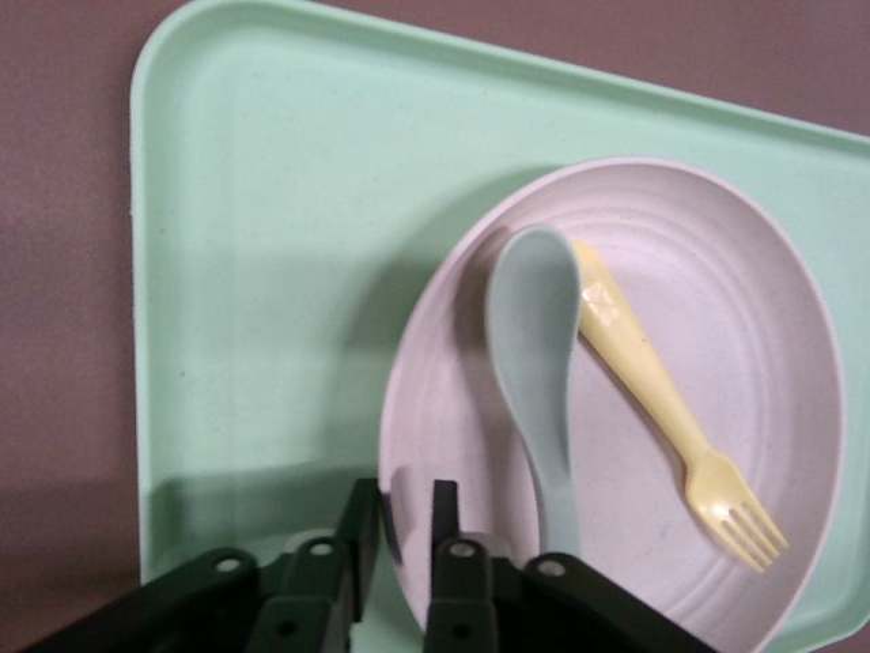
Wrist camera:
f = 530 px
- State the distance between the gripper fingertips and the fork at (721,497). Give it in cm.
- About 13.3 centimetres straight-line.
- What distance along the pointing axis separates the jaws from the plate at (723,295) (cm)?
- Something like 5.5 centimetres.
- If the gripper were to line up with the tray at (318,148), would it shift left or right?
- Left, no doubt.
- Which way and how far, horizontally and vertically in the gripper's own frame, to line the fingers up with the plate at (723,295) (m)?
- You'd move 0.126 metres to the right and 0.072 metres up.
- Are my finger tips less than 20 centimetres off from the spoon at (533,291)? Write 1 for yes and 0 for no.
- 1
